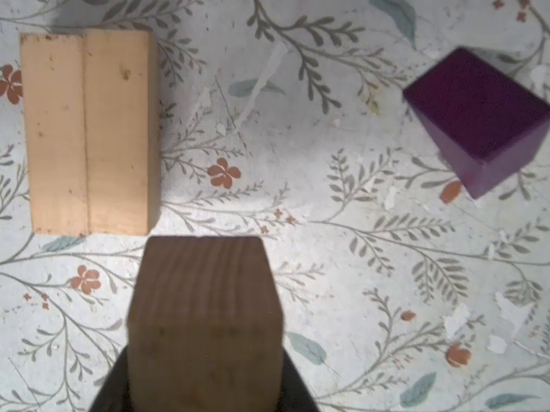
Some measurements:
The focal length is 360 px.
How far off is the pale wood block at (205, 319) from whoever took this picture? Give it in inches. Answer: About 2.7 inches.
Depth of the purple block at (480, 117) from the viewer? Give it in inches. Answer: About 5.9 inches.
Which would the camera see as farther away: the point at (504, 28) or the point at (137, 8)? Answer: The point at (504, 28).
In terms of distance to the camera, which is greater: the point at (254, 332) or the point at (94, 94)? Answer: The point at (94, 94).
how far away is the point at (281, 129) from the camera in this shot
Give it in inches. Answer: About 6.4 inches.
